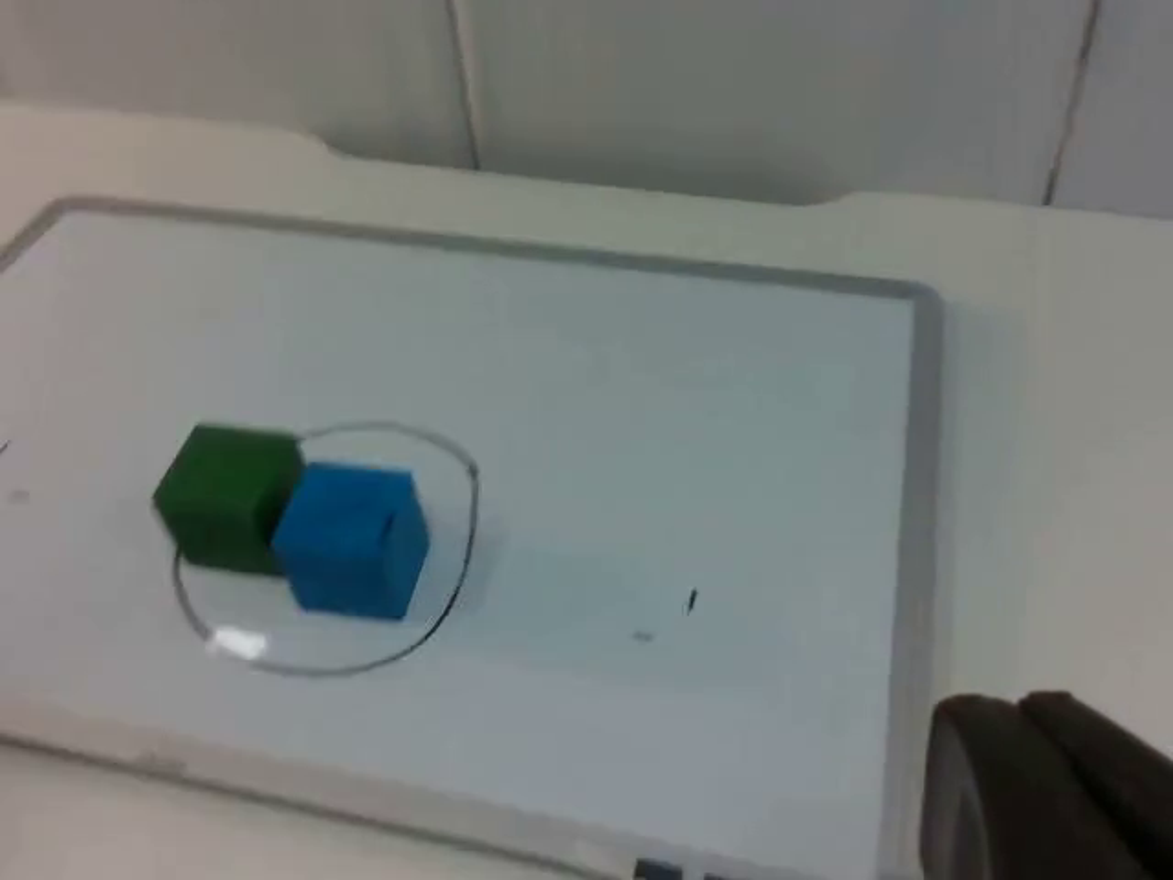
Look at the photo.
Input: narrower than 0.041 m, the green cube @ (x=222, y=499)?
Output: no
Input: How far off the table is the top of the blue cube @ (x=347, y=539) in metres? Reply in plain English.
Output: It reaches 0.053 m.
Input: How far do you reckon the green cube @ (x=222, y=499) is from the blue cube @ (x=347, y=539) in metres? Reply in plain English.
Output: My estimate is 0.064 m.
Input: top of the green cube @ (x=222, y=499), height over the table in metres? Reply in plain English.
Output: It reaches 0.052 m.
